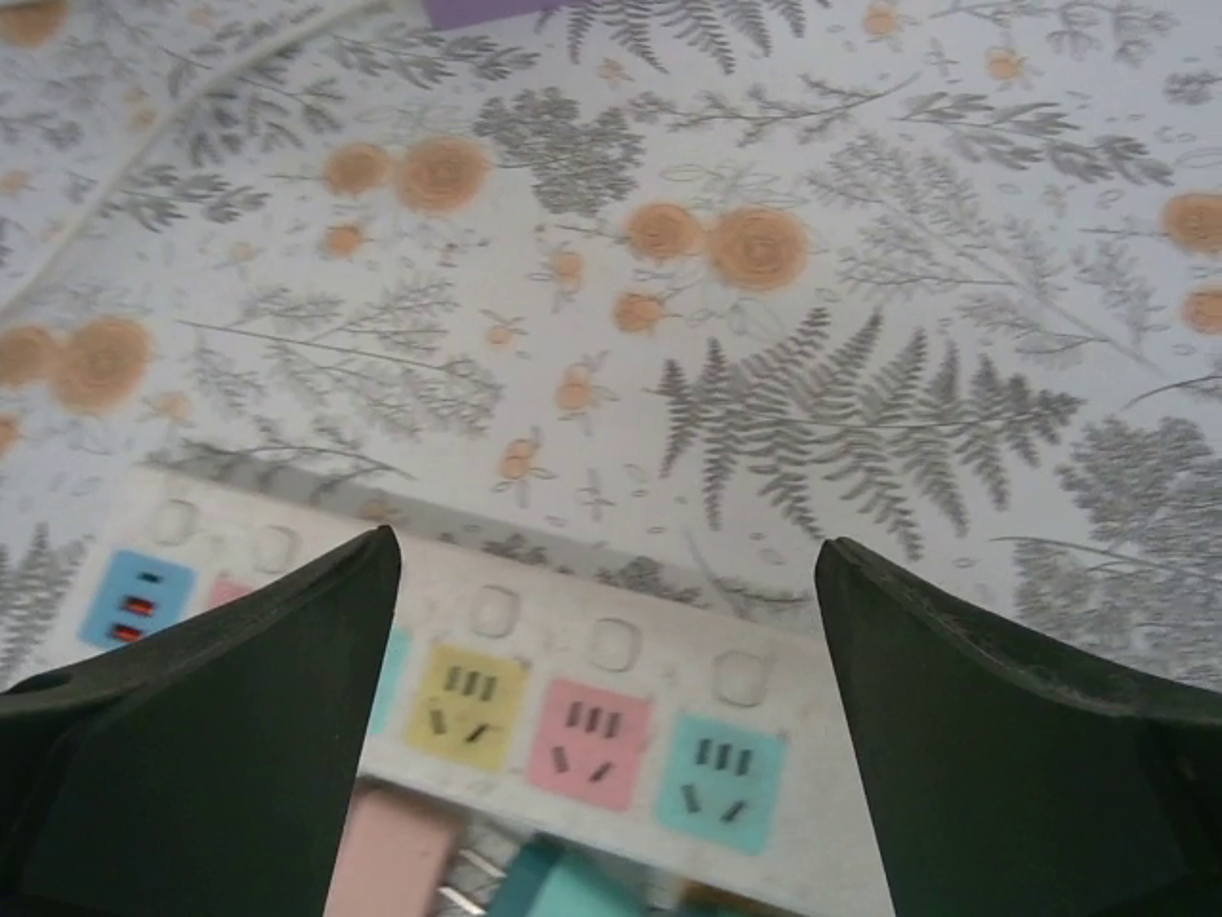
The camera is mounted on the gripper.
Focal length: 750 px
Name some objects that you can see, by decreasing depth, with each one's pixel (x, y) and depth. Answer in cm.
pink plastic object: [394, 853], 23.5 cm
pink plastic object: [589, 746], 23.5 cm
white power strip: [688, 742], 23.2 cm
teal plastic object: [720, 784], 22.8 cm

